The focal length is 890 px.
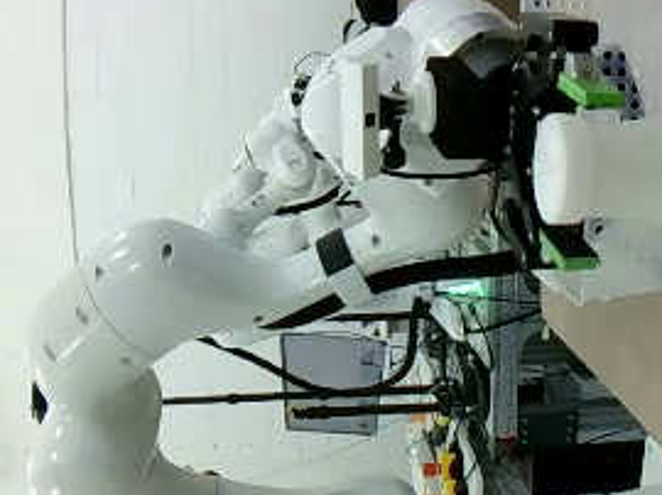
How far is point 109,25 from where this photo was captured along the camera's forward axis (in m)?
4.454

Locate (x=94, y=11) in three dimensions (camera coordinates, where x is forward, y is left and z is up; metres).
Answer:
(4.421, 1.237, 1.233)

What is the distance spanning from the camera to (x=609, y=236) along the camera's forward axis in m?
0.641

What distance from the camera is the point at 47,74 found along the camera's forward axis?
445.0 centimetres

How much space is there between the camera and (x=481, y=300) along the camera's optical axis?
76.36 inches

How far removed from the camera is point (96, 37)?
14.622ft

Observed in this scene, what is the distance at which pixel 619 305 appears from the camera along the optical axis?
0.763 meters

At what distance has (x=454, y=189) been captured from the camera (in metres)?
0.639

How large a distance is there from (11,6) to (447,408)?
332.1 centimetres

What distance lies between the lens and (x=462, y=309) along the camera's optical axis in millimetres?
1961

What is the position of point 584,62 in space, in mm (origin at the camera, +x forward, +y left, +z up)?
(452, -132, 100)

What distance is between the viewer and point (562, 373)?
2.194 m

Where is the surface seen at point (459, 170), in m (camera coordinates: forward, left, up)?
(0.604, -0.087, 0.054)

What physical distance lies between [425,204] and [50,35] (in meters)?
4.203
